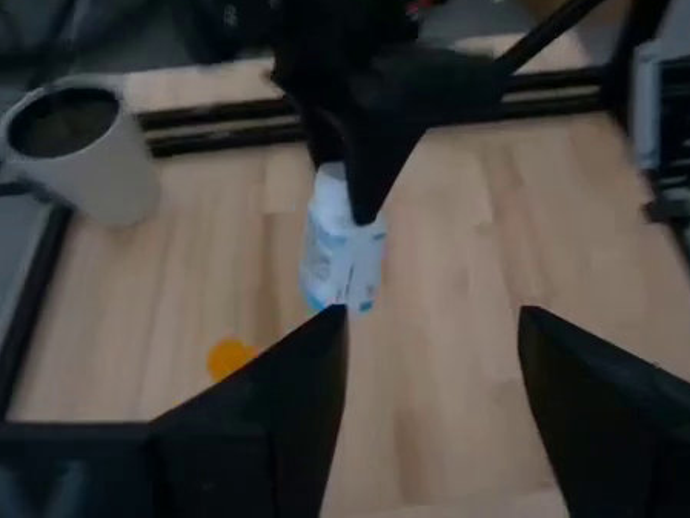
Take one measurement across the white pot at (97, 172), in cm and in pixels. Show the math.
Physical size ≈ 12.8 cm
Edge pixels: (58, 196), (120, 99)
Size in pixels = √((120 − 58)² + (196 − 99)²) = 115 px
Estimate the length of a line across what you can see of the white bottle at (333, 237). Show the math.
Physical size ≈ 4.8 cm
Edge pixels: (304, 234), (382, 243)
Size in pixels = √((382 − 304)² + (243 − 234)²) = 79 px
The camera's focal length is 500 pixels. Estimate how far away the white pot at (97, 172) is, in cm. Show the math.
Depth = focal length × physical size / size in pixels = 500 × 12.8 / 115 = 55.7 cm
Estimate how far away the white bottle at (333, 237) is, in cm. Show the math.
Depth = focal length × physical size / size in pixels = 500 × 4.8 / 79 = 30.4 cm
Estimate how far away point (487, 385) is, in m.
0.494
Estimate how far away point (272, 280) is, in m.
0.570
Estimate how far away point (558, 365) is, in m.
0.087
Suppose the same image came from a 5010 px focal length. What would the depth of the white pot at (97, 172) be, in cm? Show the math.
Depth = focal length × physical size / size in pixels = 5010 × 12.8 / 115 = 557.6 cm
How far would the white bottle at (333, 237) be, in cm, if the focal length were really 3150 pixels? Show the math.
Depth = focal length × physical size / size in pixels = 3150 × 4.8 / 79 = 191.4 cm
